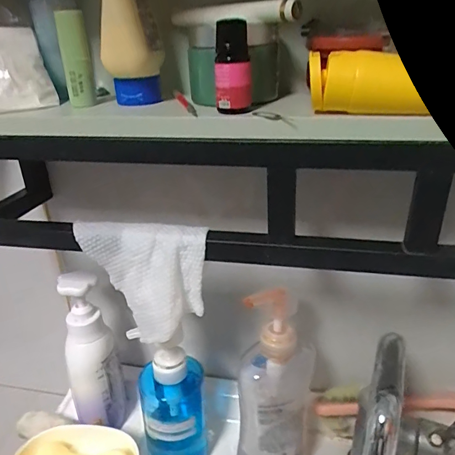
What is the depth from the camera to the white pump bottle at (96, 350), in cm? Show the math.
Edge pixels: (77, 271), (104, 425)
True size across the view ≈ 18.4 cm
Size in pixels = sqrt((104 - 77)^2 + (425 - 271)^2) = 156 px
Focal length ≈ 420 px
Depth = focal length * true size / size in pixels = 420 * 18.4 / 156 = 49.5 cm
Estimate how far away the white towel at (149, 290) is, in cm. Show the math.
Edge pixels: (73, 231), (207, 231)
True size across the view ≈ 11.5 cm
Size in pixels = 207 - 73 = 134 px
Depth = focal length * true size / size in pixels = 420 * 11.5 / 134 = 36.0 cm
